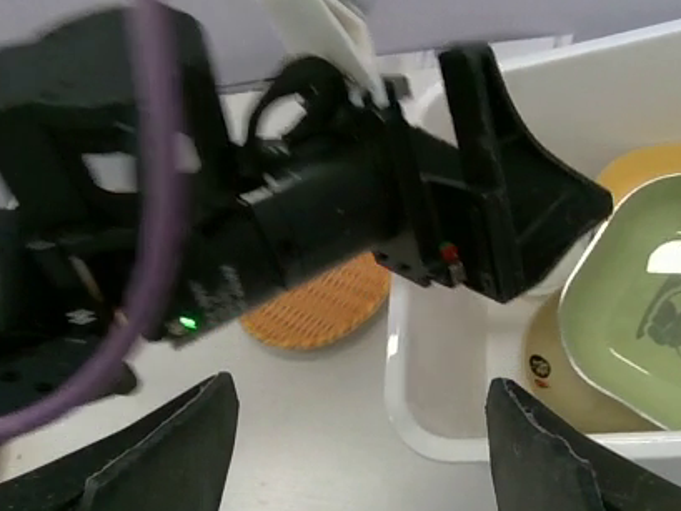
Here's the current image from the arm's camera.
Question: The surface at (278,451) vs the surface at (109,330): is the first one farther from the camera? True or false?
Answer: true

Question: For this image, determine the depth of the surface at (308,135).
Answer: ~10.6 in

Question: please estimate depth for the surface at (415,10)
Answer: ~28.9 in

Question: From the camera's viewpoint, is the surface at (112,202) closer in than the surface at (343,207)? True or false?
Answer: true

Question: What distance is the surface at (277,252) from the camera at?
Answer: ~9.8 in

Question: Find the distance between the surface at (277,252) and the surface at (109,330).
Answer: ~2.6 in

